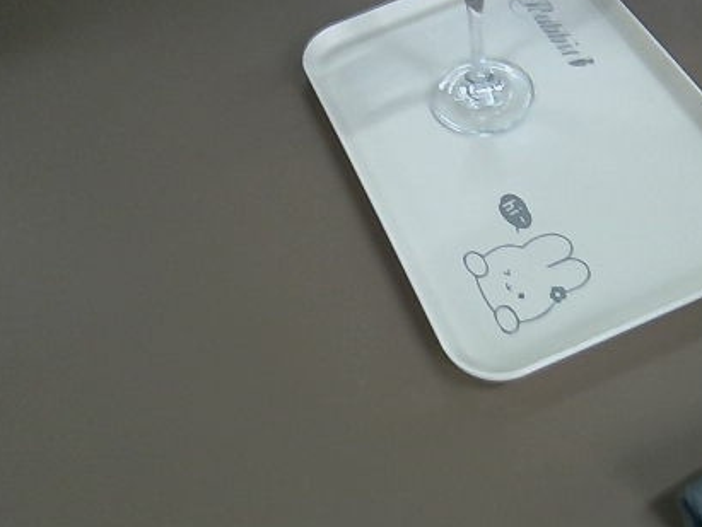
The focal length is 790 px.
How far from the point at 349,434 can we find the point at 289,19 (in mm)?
331

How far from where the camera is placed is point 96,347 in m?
0.480

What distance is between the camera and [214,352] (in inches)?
18.23

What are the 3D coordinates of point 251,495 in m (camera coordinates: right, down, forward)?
(-0.052, 0.121, 0.413)

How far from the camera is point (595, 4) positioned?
21.44 inches

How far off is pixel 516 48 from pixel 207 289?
26.3cm

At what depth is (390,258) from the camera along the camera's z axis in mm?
473

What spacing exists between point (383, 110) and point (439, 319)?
164 millimetres

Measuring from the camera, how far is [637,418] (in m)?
0.393

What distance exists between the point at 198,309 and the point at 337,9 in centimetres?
25.8

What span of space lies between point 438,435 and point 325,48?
0.984 feet

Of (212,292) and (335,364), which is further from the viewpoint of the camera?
(212,292)

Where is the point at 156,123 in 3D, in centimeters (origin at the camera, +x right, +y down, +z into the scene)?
(-13.7, -9.9, 56.9)

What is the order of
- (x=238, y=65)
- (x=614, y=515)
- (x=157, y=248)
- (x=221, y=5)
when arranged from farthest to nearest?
(x=221, y=5), (x=238, y=65), (x=157, y=248), (x=614, y=515)

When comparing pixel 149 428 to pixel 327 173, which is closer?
pixel 149 428

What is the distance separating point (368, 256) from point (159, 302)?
13.0 centimetres

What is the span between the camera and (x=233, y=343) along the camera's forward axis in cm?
46.4

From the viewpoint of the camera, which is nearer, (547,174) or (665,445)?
(665,445)

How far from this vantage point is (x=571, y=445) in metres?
0.393

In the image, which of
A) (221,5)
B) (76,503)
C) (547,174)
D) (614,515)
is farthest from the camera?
(221,5)

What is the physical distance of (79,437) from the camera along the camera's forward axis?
45.1 cm

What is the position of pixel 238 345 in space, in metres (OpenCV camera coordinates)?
(-0.065, 0.048, 0.462)

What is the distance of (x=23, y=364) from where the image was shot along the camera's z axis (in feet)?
1.591
